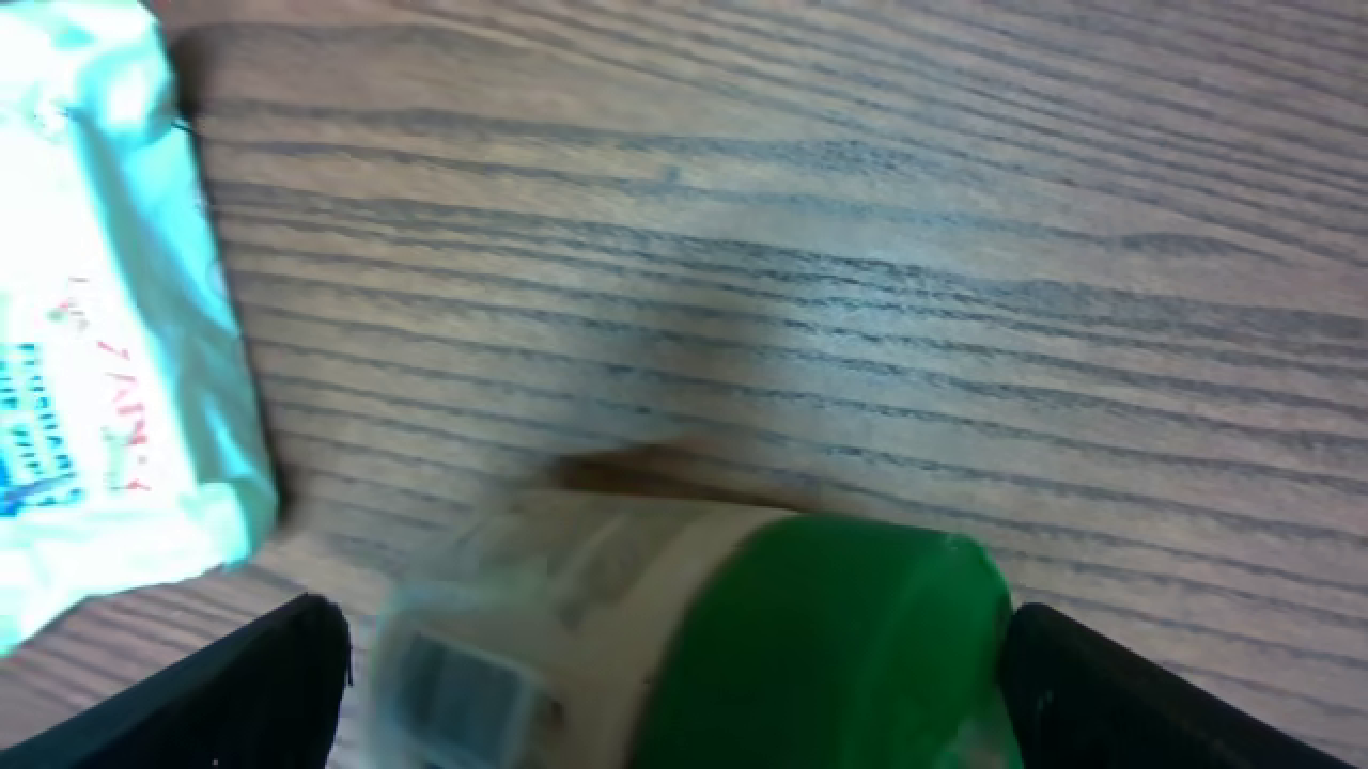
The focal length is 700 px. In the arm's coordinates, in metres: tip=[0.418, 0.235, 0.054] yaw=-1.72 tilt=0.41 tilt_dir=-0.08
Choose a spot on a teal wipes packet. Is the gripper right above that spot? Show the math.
Teal wipes packet: at (135, 466)
Spot straight below the gripper: (686, 534)
Offset right in the image ≈ -0.107 m
Offset up in the image ≈ 0.017 m
Image right, in the arm's axes = (cos(yaw), sin(yaw)) = (cos(-1.72), sin(-1.72)) = (-0.149, -0.989)
Image up, in the arm's axes = (-sin(yaw), cos(yaw)) = (0.989, -0.149)
Move = offset right × image right + offset up × image up = -0.107 × (-0.149, -0.989) + 0.017 × (0.989, -0.149) = (0.033, 0.103) m
Goal = tip + move = (0.418, 0.235) + (0.033, 0.103) = (0.451, 0.338) m
Distance to move = √(0.033² + 0.103²) = 0.108 m
Lined up (within 0.02 m)? 0.108 ≥ 0.02, so no
